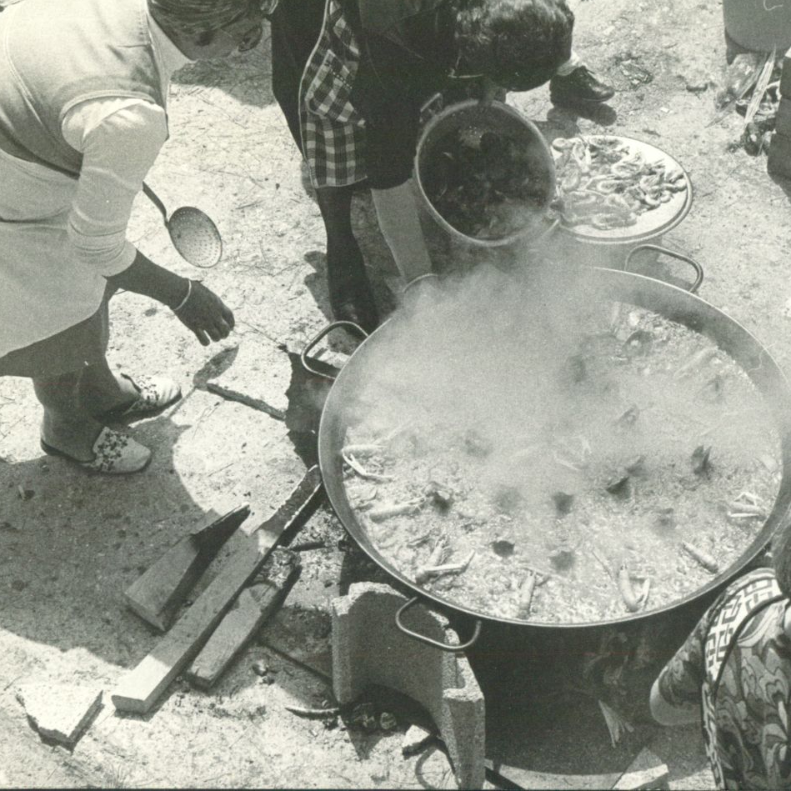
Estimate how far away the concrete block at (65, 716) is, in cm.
392.0
